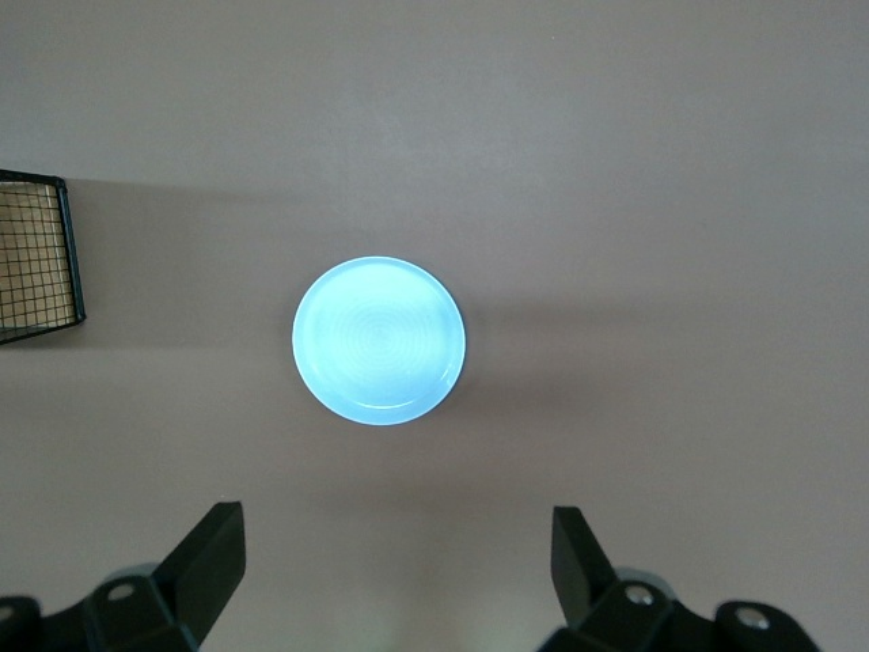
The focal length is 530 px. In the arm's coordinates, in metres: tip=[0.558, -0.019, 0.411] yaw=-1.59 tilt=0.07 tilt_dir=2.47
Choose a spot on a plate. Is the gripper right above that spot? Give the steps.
Plate: at (378, 329)
Going straight down, the gripper lands at: (440, 317)
Error right in the image ~ -0.068 m
Error up in the image ~ -0.013 m
Image right, in the arm's axes = (cos(yaw), sin(yaw)) = (cos(-1.59), sin(-1.59)) = (-0.019, -1.000)
Image up, in the arm's axes = (-sin(yaw), cos(yaw)) = (1.000, -0.019)
Move = error right * image right + error up * image up = -0.068 * (-0.019, -1.000) + (-0.013) * (1.000, -0.019) = (-0.012, 0.068) m
Goal = tip + move = (0.558, -0.019) + (-0.012, 0.068) = (0.546, 0.049) m
Distance to move = sqrt((-0.012)**2 + 0.068**2) = 0.069 m
Lined up (within 0.02 m)? 0.069 >= 0.02, so no
